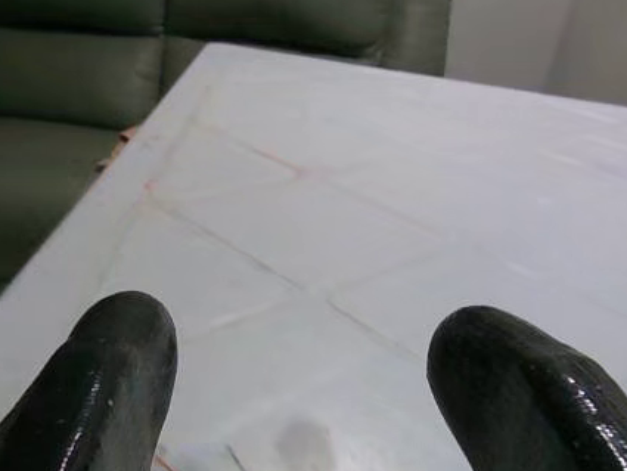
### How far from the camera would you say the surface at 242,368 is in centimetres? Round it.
23 centimeters

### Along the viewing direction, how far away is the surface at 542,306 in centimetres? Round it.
31 centimeters

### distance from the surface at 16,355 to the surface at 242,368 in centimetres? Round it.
8 centimeters

